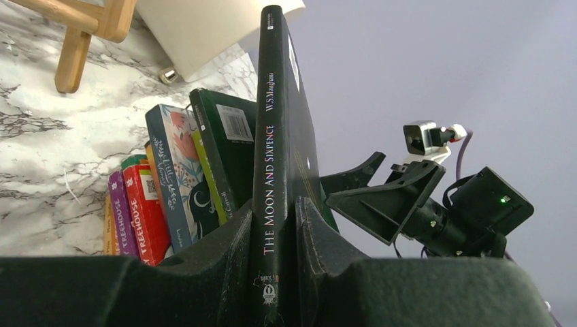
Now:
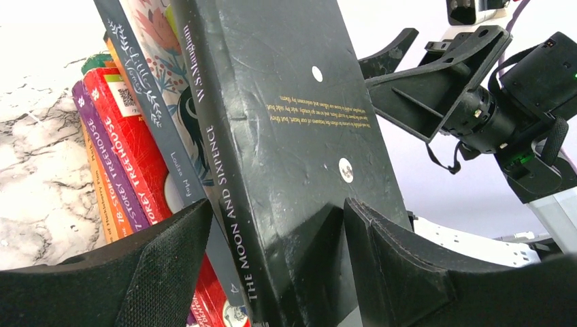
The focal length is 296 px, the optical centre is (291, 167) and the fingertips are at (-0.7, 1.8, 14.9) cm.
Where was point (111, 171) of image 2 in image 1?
[123, 241]
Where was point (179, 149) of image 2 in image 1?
[184, 227]
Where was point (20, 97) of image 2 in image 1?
[67, 179]
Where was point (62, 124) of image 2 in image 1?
[92, 201]
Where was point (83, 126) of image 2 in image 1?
[107, 204]
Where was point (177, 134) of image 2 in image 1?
[184, 216]
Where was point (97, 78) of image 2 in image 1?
[134, 171]
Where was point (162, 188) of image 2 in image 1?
[162, 257]
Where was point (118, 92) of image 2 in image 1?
[146, 182]
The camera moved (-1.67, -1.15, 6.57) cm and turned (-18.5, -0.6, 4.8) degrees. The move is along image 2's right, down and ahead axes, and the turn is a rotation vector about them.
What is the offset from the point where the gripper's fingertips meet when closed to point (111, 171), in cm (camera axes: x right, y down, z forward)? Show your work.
Same point in image 1: (123, 241)
Lens distortion: small
Without the rotation = (123, 241) rotated by (18.5, 0.6, -4.8) degrees = (135, 157)
Parallax in x = 135 - 111 = 24 px
Pixels from centre = 135 - 291 = -156 px
Depth = (focal length × move right - pixels from centre × move ahead) / parallax = (296 × (-1.67) - (-156) × 6.57) / 24 = (-494.32 - (-1024.92)) / 24 = 530.6 / 24 = 22.1 cm
Right of the camera = (x - centre x) × depth / focal length = (111 - 291) × 22.1 / 296 = -13.4 cm
Down from the camera = (y - centre y) × depth / focal length = (171 - 167) × 22.1 / 296 = 0.3 cm
Offset = (right, down, depth) - fingertips = (-13.4, 0.3, 22.1) - (-0.7, 1.8, 14.9) = (-12.7, -1.5, 7.2) cm
Would the fingertips close on that exact spot? no
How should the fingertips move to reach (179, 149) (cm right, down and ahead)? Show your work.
Same point in image 1: (184, 227)
Lens distortion: small, but the shift is too small to rely on once the turn is undone
Depth ≈ 15.7 cm
Right of the camera = (x - centre x) × depth / focal length = (179 - 291) × 15.7 / 296 = -5.9 cm
Down from the camera = (y - centre y) × depth / focal length = (149 - 167) × 15.7 / 296 = -1.0 cm
Offset = (right, down, depth) - fingertips = (-5.9, -1.0, 15.7) - (-0.7, 1.8, 14.9) = (-5.2, -2.8, 0.8) cm
Would the fingertips close on that exact spot? no
